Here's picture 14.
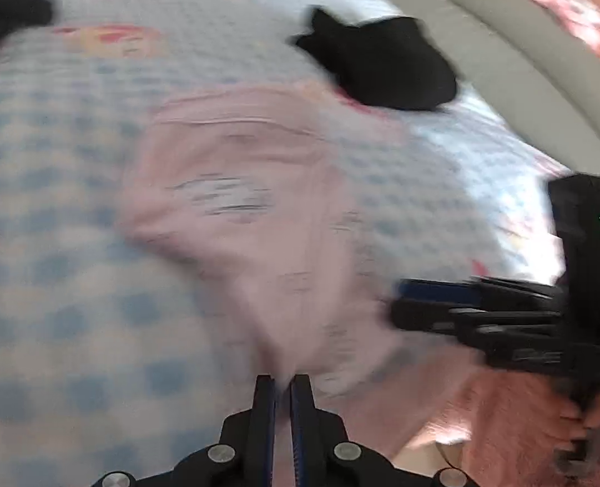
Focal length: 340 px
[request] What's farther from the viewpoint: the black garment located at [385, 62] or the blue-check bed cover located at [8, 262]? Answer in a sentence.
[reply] Between the black garment located at [385, 62] and the blue-check bed cover located at [8, 262], the more distant from the lens is the black garment.
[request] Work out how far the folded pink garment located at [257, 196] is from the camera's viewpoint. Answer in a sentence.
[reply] The folded pink garment located at [257, 196] has a depth from the camera of 17 centimetres.
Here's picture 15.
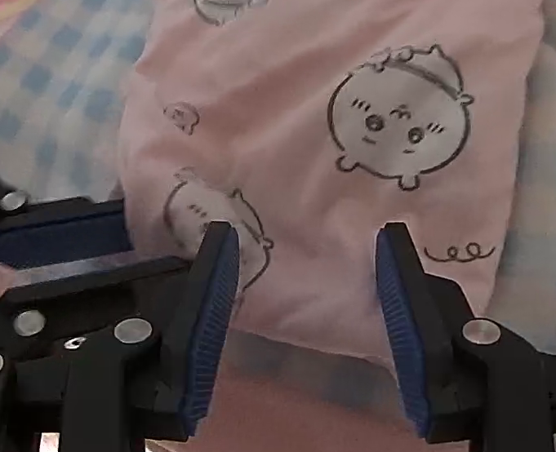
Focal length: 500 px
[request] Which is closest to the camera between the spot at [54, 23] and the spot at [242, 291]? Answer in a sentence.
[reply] Looking at the spot at [54, 23] and the spot at [242, 291], the camera sits closer to the spot at [242, 291].
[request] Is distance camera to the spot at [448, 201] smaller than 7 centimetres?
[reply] Nope
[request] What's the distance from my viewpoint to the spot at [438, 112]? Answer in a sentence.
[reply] Relative to the camera, the spot at [438, 112] sits at a depth of 13 centimetres.
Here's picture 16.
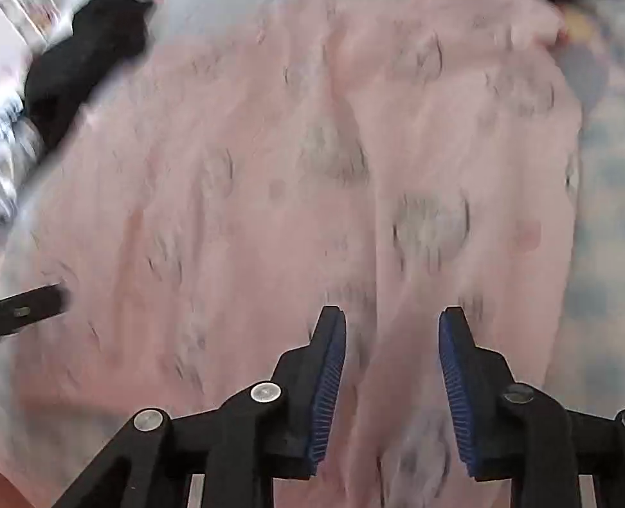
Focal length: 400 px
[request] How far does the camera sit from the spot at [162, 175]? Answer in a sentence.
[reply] From where the picture was taken, the spot at [162, 175] is about 26 centimetres away.
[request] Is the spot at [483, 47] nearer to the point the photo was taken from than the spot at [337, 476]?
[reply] Nope
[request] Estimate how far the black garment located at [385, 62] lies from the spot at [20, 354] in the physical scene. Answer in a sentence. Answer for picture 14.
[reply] The spot at [20, 354] and the black garment located at [385, 62] sit about 60 centimetres from each other.
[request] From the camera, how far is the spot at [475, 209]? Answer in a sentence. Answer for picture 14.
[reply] The distance from the camera to the spot at [475, 209] comes out to 41 centimetres.
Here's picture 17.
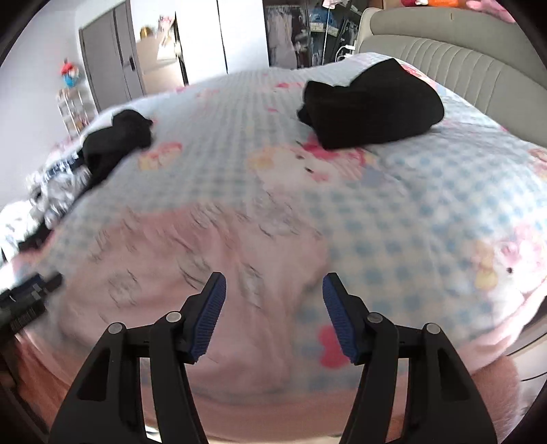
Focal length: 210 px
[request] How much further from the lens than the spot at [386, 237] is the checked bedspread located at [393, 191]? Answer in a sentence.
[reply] Compared with the spot at [386, 237], the checked bedspread located at [393, 191] is farther from the lens by 5 centimetres.
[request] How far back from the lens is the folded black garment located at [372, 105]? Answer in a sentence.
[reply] The distance from the camera to the folded black garment located at [372, 105] is 31 centimetres.
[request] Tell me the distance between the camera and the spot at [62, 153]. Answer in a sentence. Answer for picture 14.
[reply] Looking through the camera, the spot at [62, 153] is about 15 centimetres away.
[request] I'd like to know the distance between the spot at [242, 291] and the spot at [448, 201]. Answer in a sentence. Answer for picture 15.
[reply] Measured in 3D, the distance from the spot at [242, 291] to the spot at [448, 201] is 6 centimetres.
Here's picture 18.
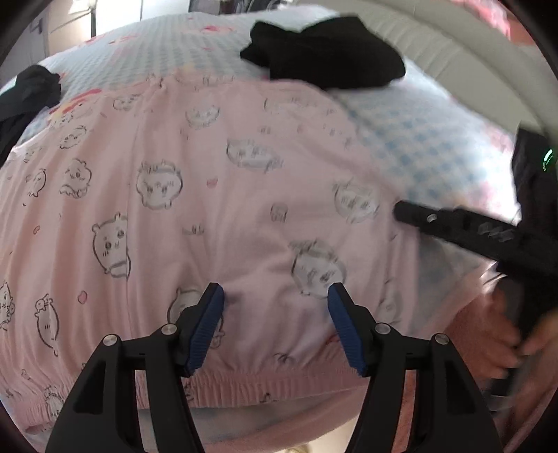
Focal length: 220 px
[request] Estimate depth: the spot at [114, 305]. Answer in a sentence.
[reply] Measured from the camera, the spot at [114, 305] is 9 centimetres away.
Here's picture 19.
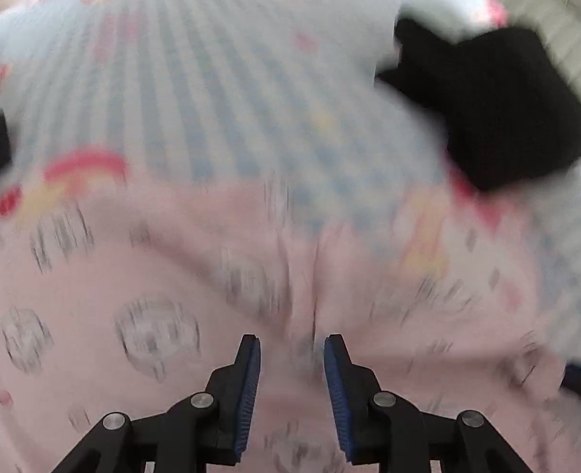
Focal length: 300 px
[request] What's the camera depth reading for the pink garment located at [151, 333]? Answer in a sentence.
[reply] Judging by eye, the pink garment located at [151, 333] is 14 centimetres from the camera.
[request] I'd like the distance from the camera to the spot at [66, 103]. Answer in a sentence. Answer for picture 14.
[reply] The image puts the spot at [66, 103] at a depth of 18 centimetres.
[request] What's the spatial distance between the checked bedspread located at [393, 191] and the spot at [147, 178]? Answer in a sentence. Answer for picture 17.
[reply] The actual distance between the checked bedspread located at [393, 191] and the spot at [147, 178] is close to 41 centimetres.
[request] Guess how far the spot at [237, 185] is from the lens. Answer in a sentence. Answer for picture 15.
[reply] Seen from the camera, the spot at [237, 185] lies at a depth of 14 centimetres.
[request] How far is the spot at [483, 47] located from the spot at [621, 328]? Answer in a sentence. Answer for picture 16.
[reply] The vector from the spot at [483, 47] to the spot at [621, 328] has a length of 19 centimetres.
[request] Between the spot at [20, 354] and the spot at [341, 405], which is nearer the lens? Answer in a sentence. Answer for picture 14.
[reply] Of the spot at [341, 405] and the spot at [20, 354], the shallower in depth is the spot at [20, 354].
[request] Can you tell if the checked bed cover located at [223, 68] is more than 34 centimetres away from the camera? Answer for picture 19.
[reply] Nope
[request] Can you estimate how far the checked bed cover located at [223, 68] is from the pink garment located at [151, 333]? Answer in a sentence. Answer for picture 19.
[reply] The real-world distance between the pink garment located at [151, 333] and the checked bed cover located at [223, 68] is approximately 26 centimetres.
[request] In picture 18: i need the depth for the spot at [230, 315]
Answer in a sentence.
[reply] Along the camera's viewing axis, the spot at [230, 315] is 11 centimetres out.
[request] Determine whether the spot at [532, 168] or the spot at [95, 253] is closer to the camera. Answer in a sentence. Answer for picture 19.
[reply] Between the spot at [532, 168] and the spot at [95, 253], the one more in the foreground is the spot at [95, 253].
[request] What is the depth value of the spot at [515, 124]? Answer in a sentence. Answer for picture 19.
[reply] The camera sees the spot at [515, 124] at a depth of 24 centimetres.
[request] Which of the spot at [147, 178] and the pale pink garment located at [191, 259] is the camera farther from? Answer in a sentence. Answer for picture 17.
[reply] Seen from the camera, of the spot at [147, 178] and the pale pink garment located at [191, 259] the further one is the spot at [147, 178].
